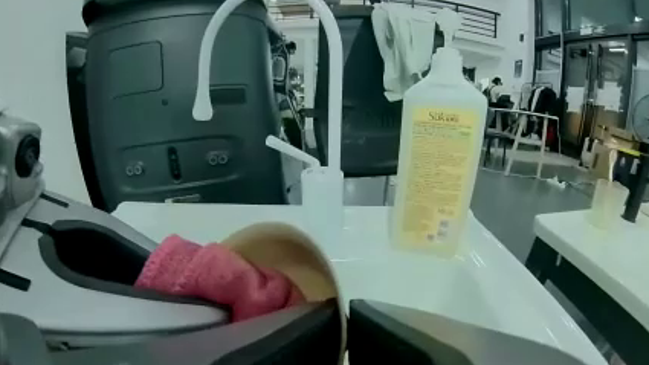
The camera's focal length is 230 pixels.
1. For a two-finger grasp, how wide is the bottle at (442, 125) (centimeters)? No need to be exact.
9 centimeters.
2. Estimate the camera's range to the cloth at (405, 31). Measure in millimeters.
599 millimeters.
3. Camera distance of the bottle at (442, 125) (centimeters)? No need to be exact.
24 centimeters.
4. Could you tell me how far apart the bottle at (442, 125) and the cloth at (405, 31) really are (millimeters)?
537 millimeters.
